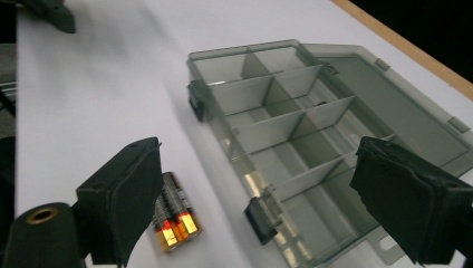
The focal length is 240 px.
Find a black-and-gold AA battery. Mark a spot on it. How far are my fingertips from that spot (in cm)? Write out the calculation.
Where the fingertips would meet: pixel (255, 148), depth ≈ 11.2 cm
Black-and-gold AA battery: pixel (174, 194), depth ≈ 16.9 cm
Forward = object depth - fingertip depth = 16.9 - 11.2 = 5.7 cm
Right of the fingertips ≈ -5.2 cm
Down from the fingertips ≈ 3.6 cm
Distance = √(forward² + right² + down²) = √(5.7² + (-5.2)² + 3.6²) = 8.5 cm
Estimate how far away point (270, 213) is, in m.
0.148
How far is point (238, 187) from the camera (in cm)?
19.6
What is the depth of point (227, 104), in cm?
22.5
